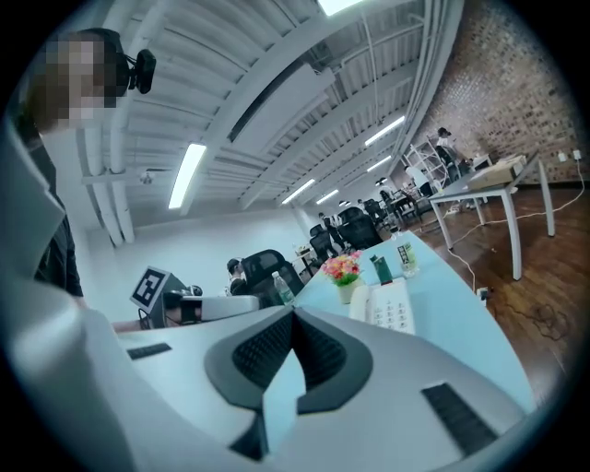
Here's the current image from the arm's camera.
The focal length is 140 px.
Is the spot at column 375, row 213 nearer than 600 centimeters to the camera or not?
Yes

Could you estimate how far the phone @ column 388, row 305 is from the camera (cm)?
The camera is 30 centimeters from the phone @ column 388, row 305.

Which one is closer to the lens, the spot at column 290, row 135 or the spot at column 397, row 185, in this image?
The spot at column 290, row 135 is closer.

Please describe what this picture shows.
A wide-angle view over a grey gripper shows a light blue table holding a telephone, a pot of pink flowers and bottles, in an office with black chairs, other people and a brick wall.

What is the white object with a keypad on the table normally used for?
It is normally used for making and receiving telephone calls.

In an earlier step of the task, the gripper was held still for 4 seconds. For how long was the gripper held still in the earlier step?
4 seconds.

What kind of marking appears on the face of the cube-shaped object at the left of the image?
It bears a black and white pattern of square blocks, resembling a fiducial marker.

